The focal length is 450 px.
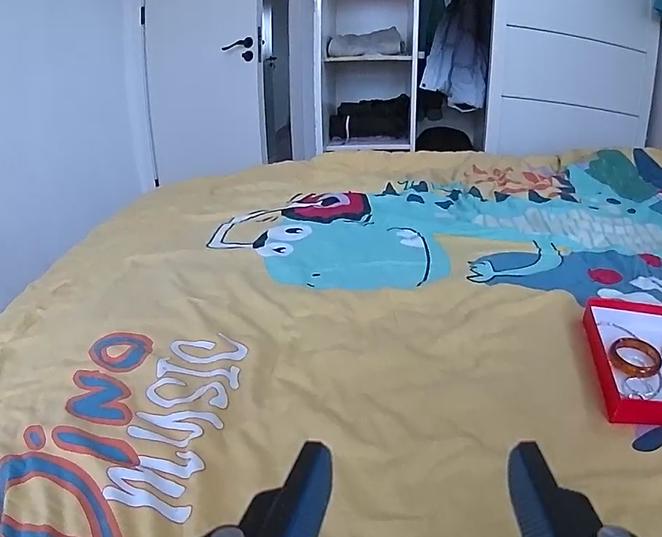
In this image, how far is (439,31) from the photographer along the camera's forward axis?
158.8 cm

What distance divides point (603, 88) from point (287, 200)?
1.387m

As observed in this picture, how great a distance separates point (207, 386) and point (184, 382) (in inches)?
1.21

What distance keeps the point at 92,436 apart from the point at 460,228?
2.388ft

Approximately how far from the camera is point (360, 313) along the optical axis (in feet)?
2.035

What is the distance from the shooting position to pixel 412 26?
5.251ft

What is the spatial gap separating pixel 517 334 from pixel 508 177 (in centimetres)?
75.5

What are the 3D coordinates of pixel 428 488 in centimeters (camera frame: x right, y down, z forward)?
(8.1, 19.2, 35.2)

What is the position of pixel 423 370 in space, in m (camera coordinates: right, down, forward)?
(0.107, 0.119, 0.504)

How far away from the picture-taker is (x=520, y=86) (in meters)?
1.556

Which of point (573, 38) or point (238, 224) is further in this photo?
point (573, 38)

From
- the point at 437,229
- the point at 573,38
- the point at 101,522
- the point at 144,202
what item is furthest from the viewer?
the point at 573,38

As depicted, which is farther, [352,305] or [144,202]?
[144,202]

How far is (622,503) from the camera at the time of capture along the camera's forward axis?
296 millimetres

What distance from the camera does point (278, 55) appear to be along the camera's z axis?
2.126 metres

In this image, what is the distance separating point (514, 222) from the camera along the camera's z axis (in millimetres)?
880

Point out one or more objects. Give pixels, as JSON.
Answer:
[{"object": "amber bangle", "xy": [635, 354]}]

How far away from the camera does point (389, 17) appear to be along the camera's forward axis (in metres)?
1.929
